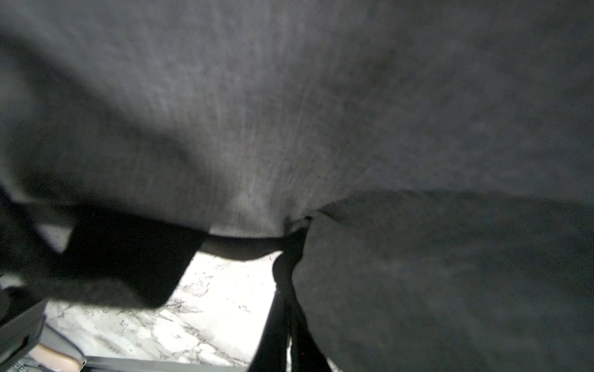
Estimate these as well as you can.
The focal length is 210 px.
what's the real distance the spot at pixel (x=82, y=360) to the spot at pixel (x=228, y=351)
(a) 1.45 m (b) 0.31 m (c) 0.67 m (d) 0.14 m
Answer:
b
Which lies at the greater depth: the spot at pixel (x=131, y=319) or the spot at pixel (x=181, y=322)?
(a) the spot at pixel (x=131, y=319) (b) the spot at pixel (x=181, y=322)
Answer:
a
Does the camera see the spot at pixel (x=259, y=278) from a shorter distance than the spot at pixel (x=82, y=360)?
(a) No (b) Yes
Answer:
b
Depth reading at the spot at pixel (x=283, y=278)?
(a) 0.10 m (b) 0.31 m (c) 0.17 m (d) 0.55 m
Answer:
a
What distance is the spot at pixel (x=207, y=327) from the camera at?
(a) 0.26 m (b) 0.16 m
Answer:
b
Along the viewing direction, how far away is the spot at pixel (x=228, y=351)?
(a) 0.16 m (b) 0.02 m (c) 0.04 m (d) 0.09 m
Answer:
a
